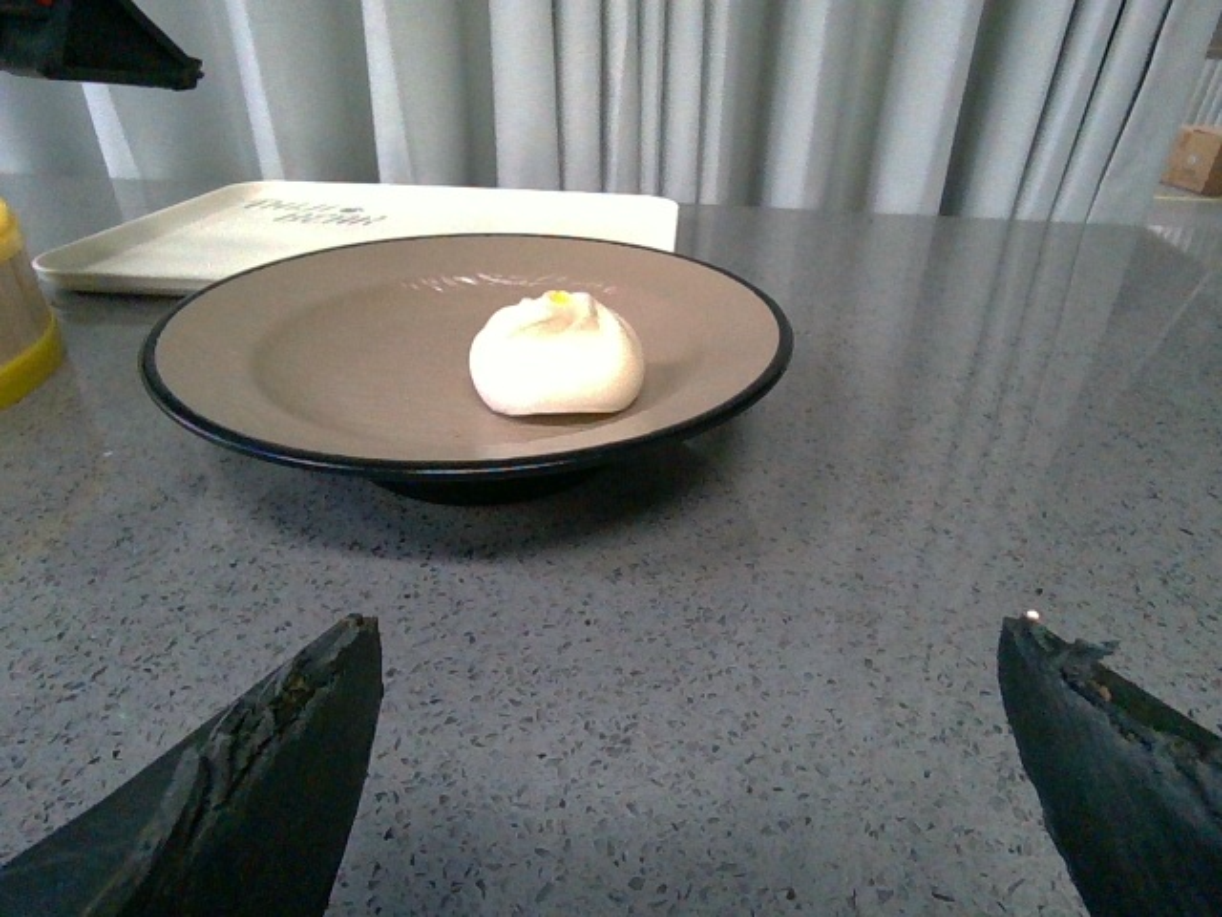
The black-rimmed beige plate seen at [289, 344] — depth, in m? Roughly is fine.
I'd estimate 0.29 m.
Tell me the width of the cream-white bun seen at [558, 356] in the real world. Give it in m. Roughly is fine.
About 0.04 m, judging by the image.
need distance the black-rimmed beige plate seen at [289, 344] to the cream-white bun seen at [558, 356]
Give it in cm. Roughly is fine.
Straight line: 12 cm.
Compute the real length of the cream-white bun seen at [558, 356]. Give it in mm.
Looks like 59 mm.
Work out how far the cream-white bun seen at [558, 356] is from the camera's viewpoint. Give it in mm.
245 mm.
